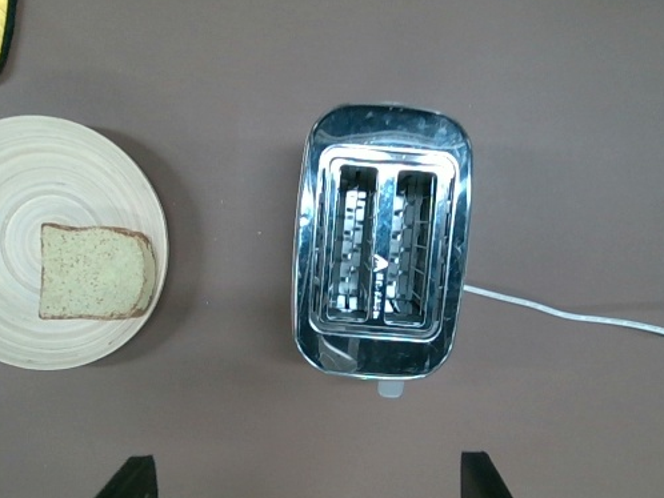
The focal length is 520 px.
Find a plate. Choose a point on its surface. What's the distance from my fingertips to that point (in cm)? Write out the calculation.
Where the fingertips would meet: at (308, 462), depth ≈ 16.4 cm
Plate: at (24, 172), depth ≈ 61.6 cm
Ahead = object depth − fingertip depth = 61.6 − 16.4 = 45.2 cm
Right of the fingertips ≈ -37.2 cm
Down from the fingertips ≈ -18.3 cm
Total distance = √(ahead² + right² + down²) = √(45.2² + (-37.2)² + (-18.3)²) = 61.3 cm
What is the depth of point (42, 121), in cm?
59.3
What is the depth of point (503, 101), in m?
0.623
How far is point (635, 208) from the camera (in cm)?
63.3
